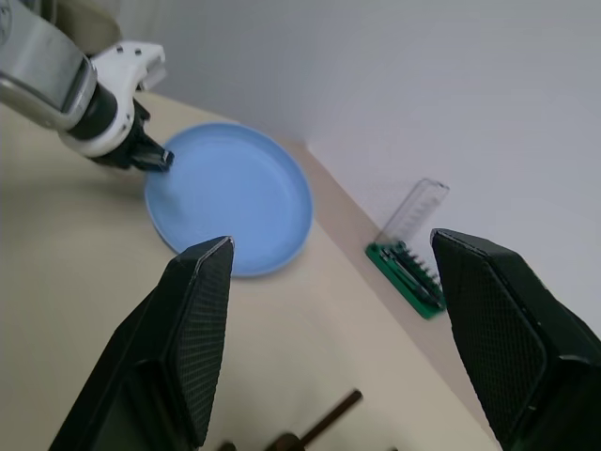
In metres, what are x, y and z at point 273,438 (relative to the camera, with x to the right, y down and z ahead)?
(-0.018, 0.155, 0.271)

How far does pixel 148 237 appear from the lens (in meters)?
0.35

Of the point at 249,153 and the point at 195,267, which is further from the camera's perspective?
the point at 249,153

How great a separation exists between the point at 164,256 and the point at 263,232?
0.12 m

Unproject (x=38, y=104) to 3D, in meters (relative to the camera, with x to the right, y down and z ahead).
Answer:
(-0.166, -0.078, 0.234)

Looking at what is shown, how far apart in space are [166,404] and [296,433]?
0.839 ft

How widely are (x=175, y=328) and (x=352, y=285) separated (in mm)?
467

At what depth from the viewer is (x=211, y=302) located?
0.08 m

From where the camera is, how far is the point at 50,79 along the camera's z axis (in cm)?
23.3

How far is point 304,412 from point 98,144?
271mm

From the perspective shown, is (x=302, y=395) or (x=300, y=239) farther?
(x=300, y=239)

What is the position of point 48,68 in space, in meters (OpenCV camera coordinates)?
(-0.158, -0.100, 0.231)

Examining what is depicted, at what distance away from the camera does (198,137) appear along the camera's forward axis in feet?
1.41

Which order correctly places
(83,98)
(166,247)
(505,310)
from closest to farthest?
(505,310) < (83,98) < (166,247)

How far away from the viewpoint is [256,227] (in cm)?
43.5

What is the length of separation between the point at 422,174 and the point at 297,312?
42.0 centimetres

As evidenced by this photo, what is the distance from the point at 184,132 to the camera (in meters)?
0.42

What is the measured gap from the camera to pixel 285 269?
0.45 metres

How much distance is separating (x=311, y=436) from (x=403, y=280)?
0.41 m

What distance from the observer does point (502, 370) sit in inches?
2.69

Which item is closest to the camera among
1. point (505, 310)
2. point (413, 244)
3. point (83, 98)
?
point (505, 310)

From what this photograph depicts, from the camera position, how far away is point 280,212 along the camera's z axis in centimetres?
46.1

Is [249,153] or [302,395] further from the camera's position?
[249,153]
